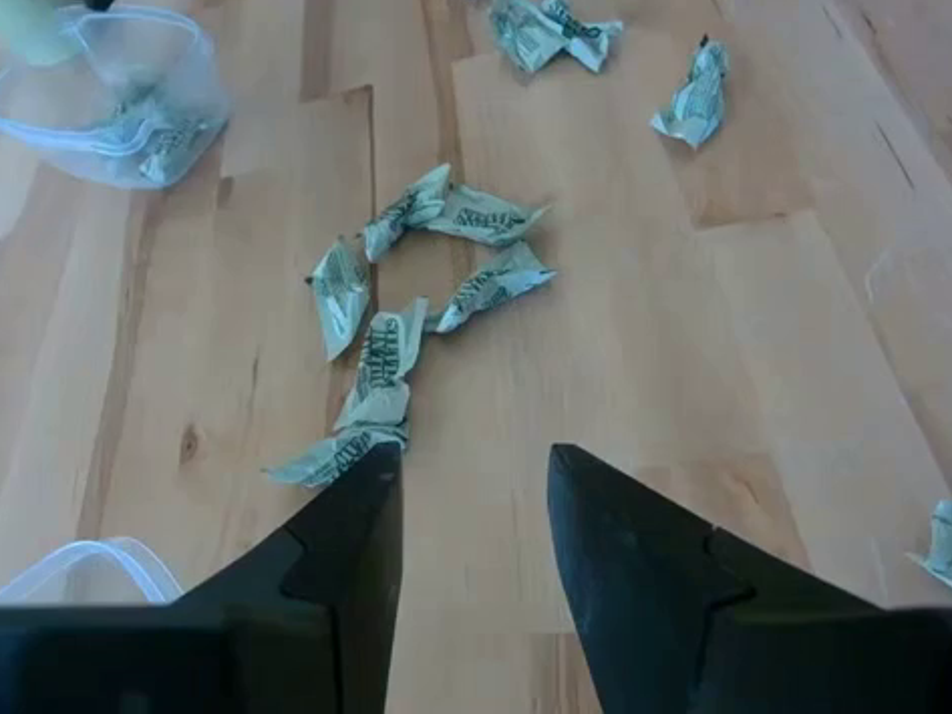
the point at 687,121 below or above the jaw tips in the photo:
above
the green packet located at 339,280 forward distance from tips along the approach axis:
18.1 centimeters
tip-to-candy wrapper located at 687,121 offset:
right: 10.3 centimeters / up: 5.6 centimeters / forward: 19.6 centimeters
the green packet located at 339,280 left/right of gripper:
left
